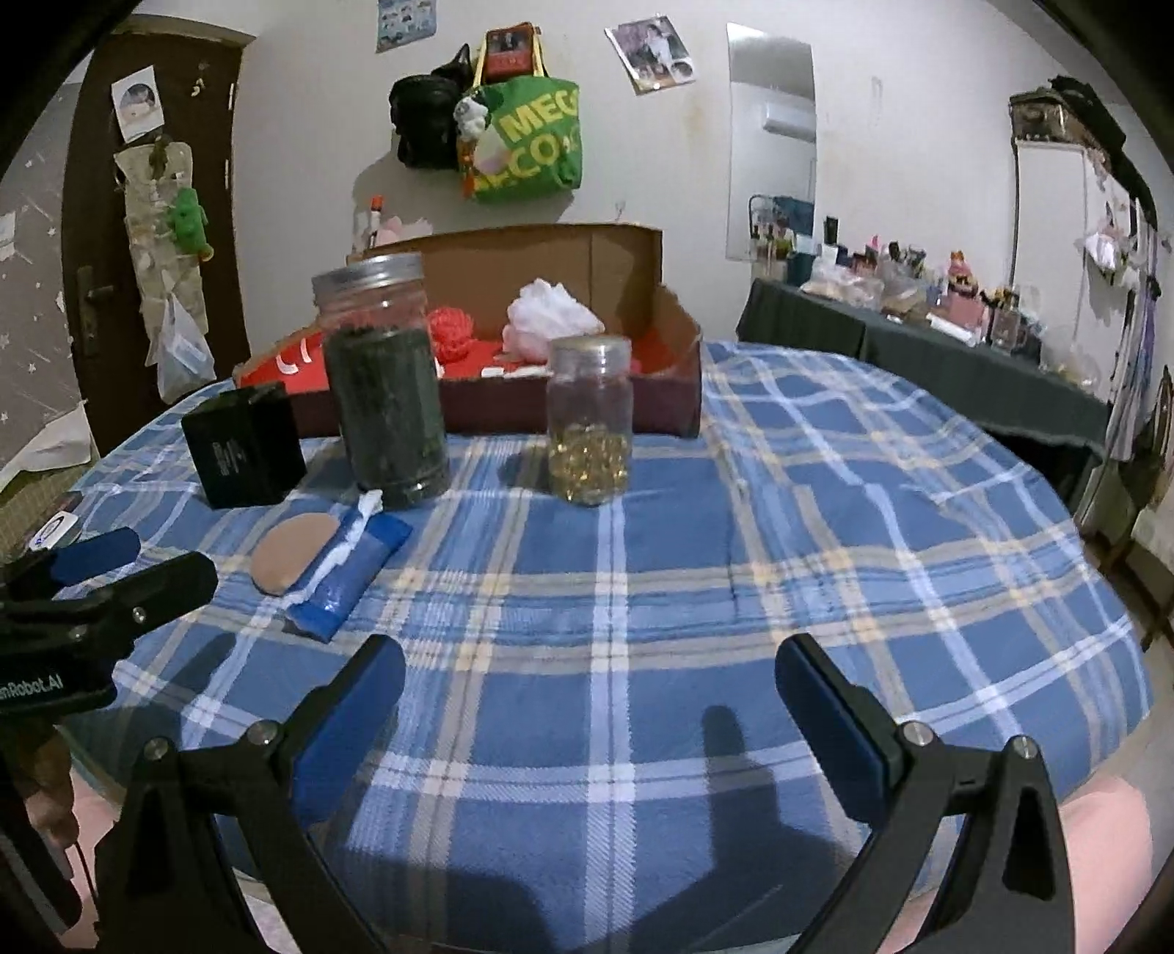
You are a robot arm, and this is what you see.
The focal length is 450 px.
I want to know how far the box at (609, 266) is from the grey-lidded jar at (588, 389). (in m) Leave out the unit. 0.331
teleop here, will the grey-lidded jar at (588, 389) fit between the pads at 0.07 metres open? Yes
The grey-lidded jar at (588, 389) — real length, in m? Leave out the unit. 0.082
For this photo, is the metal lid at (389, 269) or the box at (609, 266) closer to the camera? metal lid
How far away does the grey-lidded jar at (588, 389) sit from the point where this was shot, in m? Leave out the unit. 0.198
